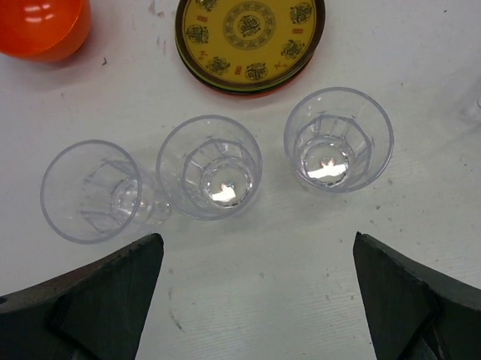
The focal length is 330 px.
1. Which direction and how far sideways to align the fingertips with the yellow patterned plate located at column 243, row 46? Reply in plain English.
Something like 21 mm left.
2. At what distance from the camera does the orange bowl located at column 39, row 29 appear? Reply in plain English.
346 mm or so.
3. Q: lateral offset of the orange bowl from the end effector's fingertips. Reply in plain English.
240 mm left, more or less.
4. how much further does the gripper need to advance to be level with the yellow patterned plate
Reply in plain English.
Still 263 mm.
